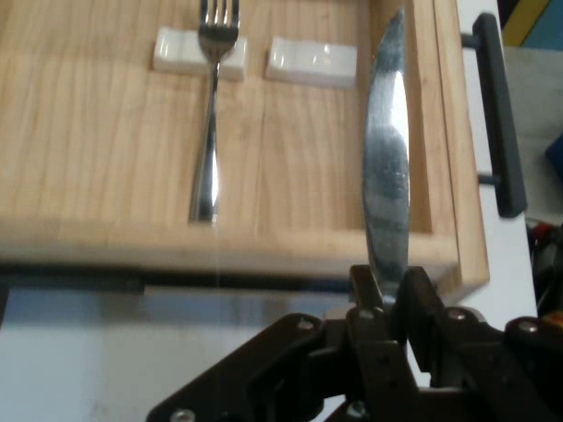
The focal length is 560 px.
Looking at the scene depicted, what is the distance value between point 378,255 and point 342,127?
11.50 inches

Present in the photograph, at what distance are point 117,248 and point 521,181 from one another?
32.4 centimetres

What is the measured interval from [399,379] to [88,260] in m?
0.272

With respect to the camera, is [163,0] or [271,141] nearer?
[271,141]

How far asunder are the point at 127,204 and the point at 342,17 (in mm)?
255

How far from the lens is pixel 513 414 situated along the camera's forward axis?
96mm

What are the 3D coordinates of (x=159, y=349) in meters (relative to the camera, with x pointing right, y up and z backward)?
(-0.086, -0.098, -0.400)

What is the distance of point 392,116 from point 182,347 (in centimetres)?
27.8

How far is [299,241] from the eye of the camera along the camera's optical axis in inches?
12.98

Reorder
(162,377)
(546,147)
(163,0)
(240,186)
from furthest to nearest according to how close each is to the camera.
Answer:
(546,147)
(163,0)
(240,186)
(162,377)

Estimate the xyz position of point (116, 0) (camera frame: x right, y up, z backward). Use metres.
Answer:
(-0.145, 0.185, -0.494)

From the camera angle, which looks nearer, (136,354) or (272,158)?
(136,354)

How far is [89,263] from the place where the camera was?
0.344m

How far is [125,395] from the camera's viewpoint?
0.385 m

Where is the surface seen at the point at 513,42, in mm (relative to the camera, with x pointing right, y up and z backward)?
(521, 379, -1259)

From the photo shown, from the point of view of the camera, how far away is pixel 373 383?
106 mm

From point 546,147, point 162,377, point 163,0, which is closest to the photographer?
point 162,377

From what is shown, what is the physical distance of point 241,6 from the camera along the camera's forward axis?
501 mm

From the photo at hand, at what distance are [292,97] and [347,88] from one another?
0.047m

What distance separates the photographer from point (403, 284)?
6.69 inches

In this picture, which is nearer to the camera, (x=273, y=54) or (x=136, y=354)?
(x=136, y=354)

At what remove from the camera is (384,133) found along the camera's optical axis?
0.178 meters

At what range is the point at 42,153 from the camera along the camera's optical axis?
428 millimetres
